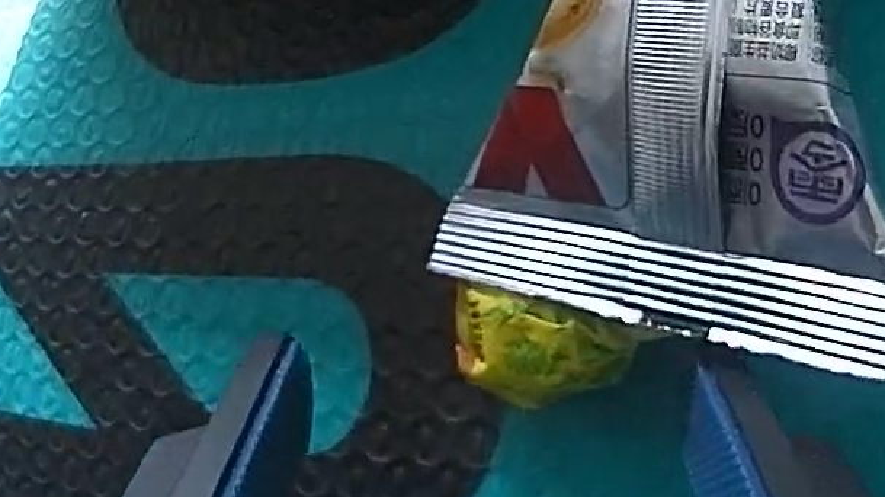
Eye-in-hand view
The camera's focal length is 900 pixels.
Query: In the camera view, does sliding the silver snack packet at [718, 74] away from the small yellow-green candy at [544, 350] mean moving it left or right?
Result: right
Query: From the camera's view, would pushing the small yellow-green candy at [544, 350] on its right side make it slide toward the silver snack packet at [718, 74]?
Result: no
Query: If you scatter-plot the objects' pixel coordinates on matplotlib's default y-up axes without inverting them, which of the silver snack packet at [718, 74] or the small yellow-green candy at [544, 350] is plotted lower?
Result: the silver snack packet
